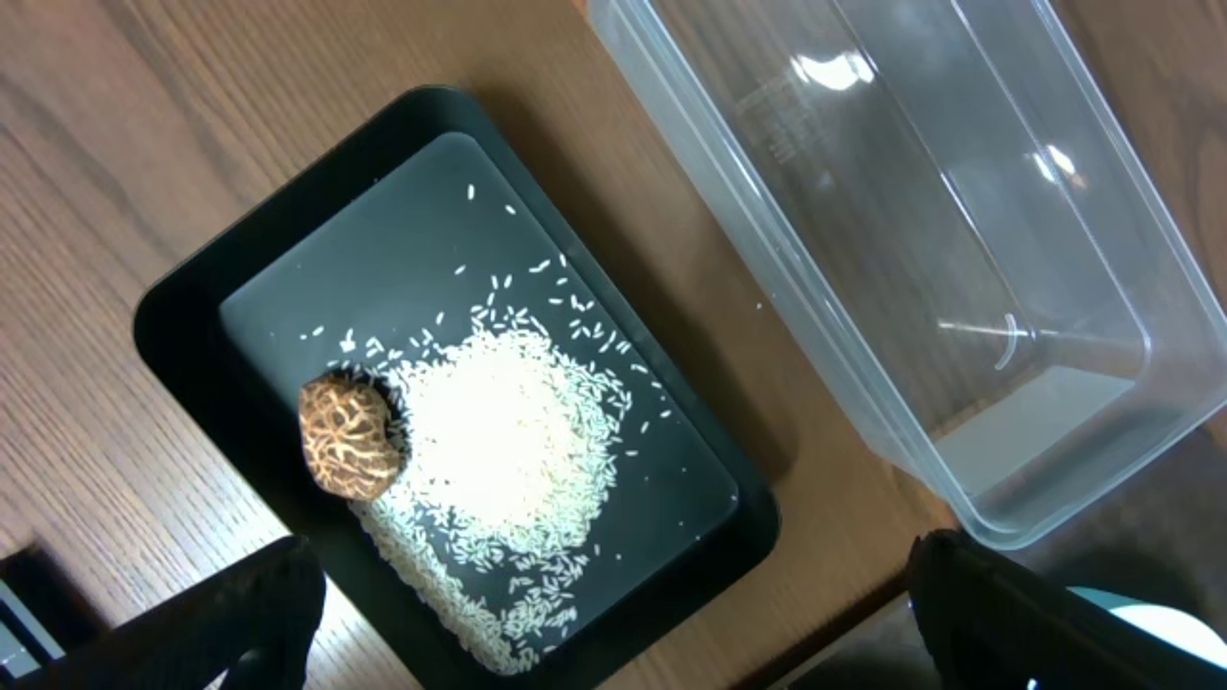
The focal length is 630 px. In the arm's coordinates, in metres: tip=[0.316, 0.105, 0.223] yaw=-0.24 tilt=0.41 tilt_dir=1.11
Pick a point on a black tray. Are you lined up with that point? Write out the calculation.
Black tray: at (338, 259)
Where the gripper would land: (574, 386)
Offset right in the picture ≈ -0.119 m
Offset up in the picture ≈ 0.065 m
Picture right, in the arm's axes = (cos(yaw), sin(yaw)) = (cos(-0.24), sin(-0.24)) = (0.971, -0.238)
Picture up, in the arm's axes = (-sin(yaw), cos(yaw)) = (0.238, 0.971)
Move = offset right × picture right + offset up × picture up = -0.119 × (0.971, -0.238) + 0.065 × (0.238, 0.971) = (-0.100, 0.091) m
Goal = tip + move = (0.316, 0.105) + (-0.100, 0.091) = (0.216, 0.196) m
Length of the move = √((-0.100)² + 0.091²) = 0.135 m
Lined up (within 0.02 m)? 0.135 ≥ 0.02, so no
